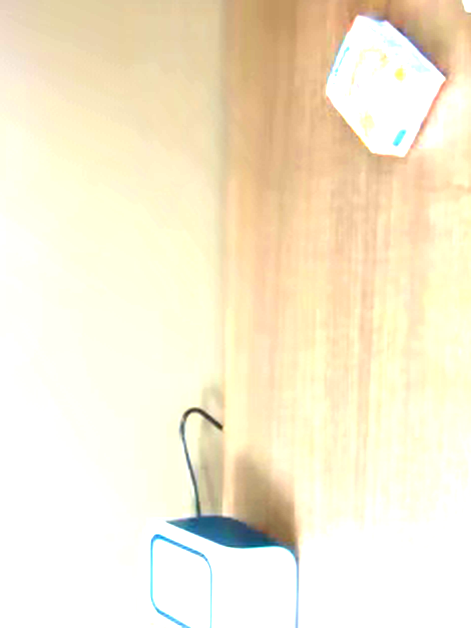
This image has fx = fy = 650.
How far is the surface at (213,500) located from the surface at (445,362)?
They're about 356mm apart.
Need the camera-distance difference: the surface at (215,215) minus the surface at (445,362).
The gap is 276mm.
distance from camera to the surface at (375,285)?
I'd estimate 421mm.
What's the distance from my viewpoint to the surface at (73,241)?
584mm, roughly.
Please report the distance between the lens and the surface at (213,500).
Depth: 650mm.
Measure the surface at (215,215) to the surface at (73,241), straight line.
141mm or so.
